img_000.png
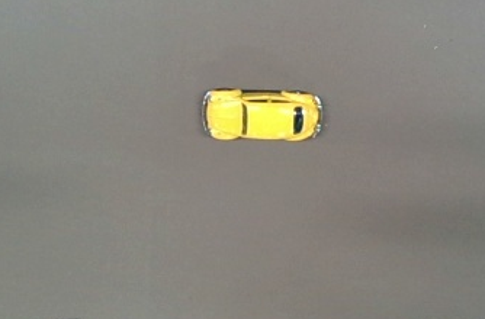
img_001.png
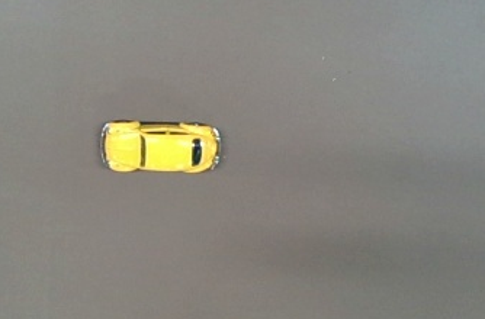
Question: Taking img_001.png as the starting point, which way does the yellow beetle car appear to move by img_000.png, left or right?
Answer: Right.

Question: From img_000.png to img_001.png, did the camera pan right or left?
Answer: Right.

